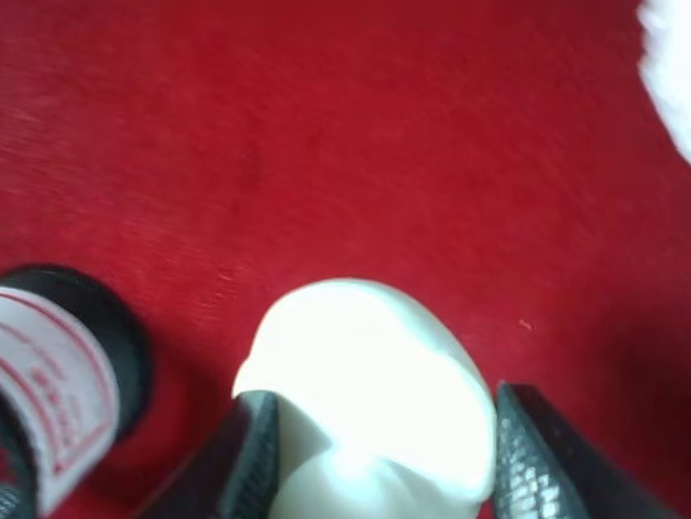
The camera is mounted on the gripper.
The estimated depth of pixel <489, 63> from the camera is 263 millimeters.
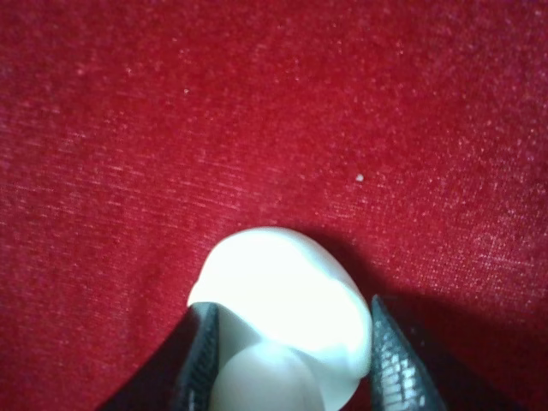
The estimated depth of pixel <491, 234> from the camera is 126 millimeters.
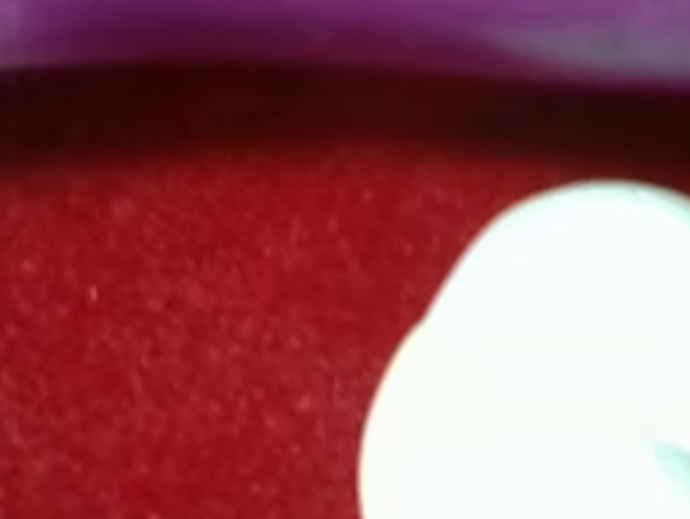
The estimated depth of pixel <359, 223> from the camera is 168 millimeters.
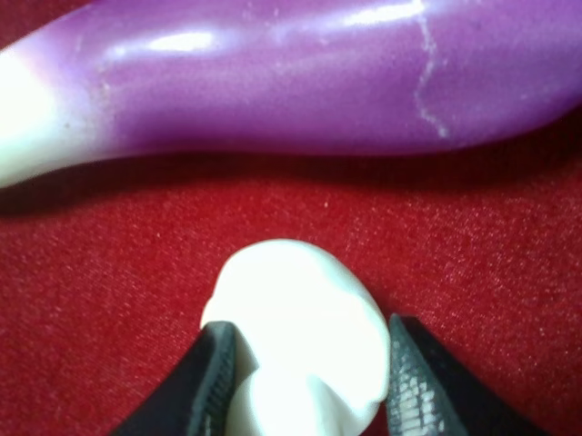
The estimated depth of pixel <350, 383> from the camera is 112 millimeters.
